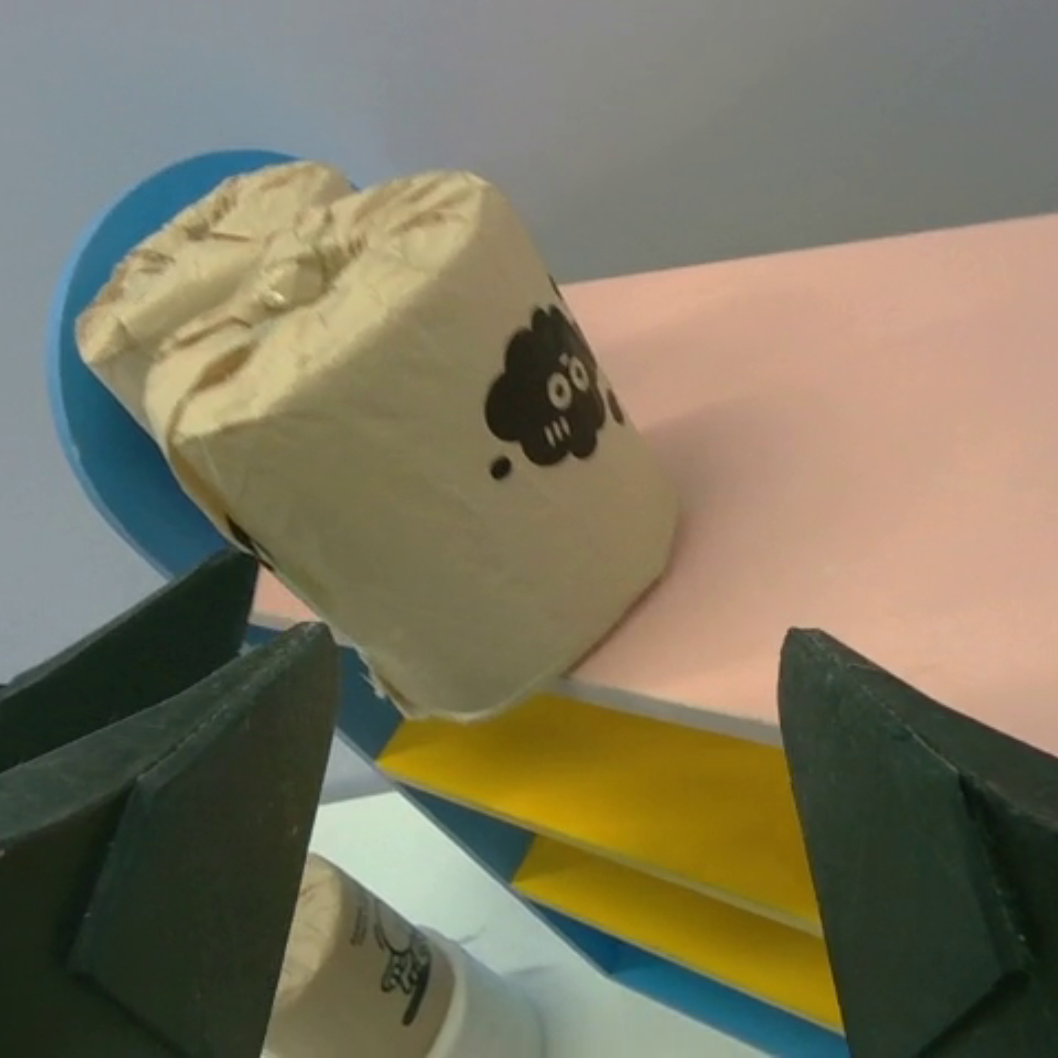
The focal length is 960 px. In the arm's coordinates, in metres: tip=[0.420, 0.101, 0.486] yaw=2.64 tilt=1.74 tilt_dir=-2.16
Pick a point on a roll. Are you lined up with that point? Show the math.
Roll: at (378, 402)
Where the gripper would land if it went straight down: (742, 887)
Offset right in the picture ~ -0.038 m
Offset up in the picture ~ 0.077 m
Picture right, in the arm's axes = (cos(yaw), sin(yaw)) = (cos(2.64), sin(2.64)) = (-0.877, 0.481)
Picture up, in the arm's axes = (-sin(yaw), cos(yaw)) = (-0.481, -0.877)
Move = offset right * picture right + offset up * picture up = -0.038 * (-0.877, 0.481) + 0.077 * (-0.481, -0.877) = (-0.004, -0.086) m
Goal = tip + move = (0.420, 0.101) + (-0.004, -0.086) = (0.416, 0.015) m
Distance to move = sqrt((-0.004)**2 + (-0.086)**2) = 0.086 m
Lined up (within 0.02 m)? 0.086 >= 0.02, so no
